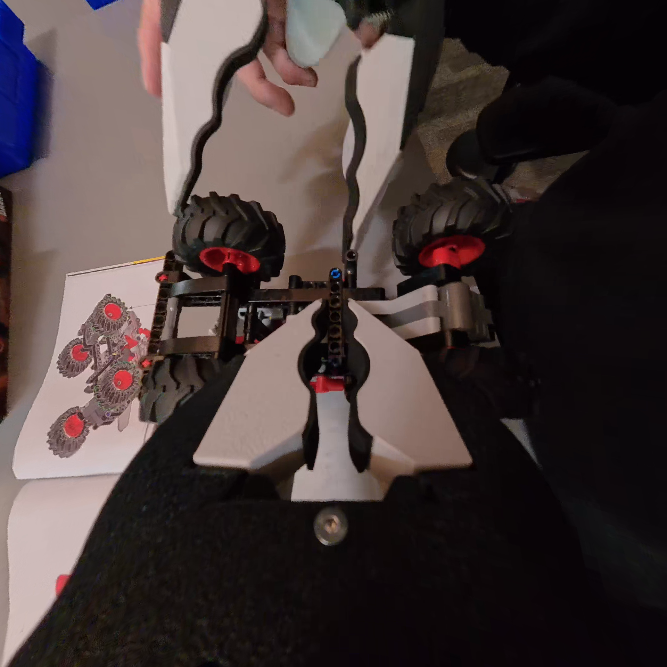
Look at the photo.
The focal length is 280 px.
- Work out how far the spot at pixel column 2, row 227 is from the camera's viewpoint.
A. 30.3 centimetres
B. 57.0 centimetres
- A
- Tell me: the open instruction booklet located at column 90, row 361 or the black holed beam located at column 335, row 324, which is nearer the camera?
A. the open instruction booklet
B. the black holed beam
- B
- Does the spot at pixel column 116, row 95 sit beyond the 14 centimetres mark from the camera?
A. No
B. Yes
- B
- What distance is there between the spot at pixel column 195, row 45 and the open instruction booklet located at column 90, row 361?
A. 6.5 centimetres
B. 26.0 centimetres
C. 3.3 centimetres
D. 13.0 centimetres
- B
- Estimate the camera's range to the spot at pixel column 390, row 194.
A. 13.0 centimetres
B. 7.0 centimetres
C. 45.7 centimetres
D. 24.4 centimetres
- D
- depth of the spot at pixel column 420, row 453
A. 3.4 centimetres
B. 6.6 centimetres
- B
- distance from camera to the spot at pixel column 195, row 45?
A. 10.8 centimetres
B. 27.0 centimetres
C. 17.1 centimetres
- A
